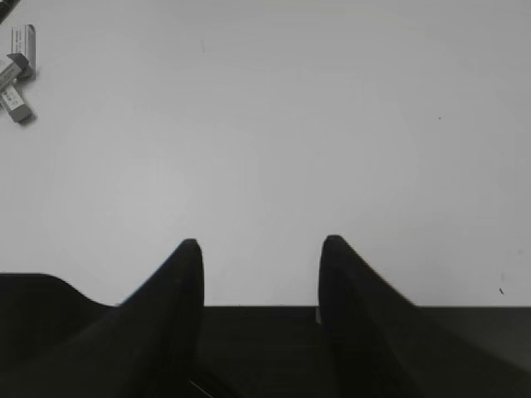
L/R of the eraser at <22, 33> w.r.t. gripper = left
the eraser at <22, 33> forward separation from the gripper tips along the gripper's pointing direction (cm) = 31
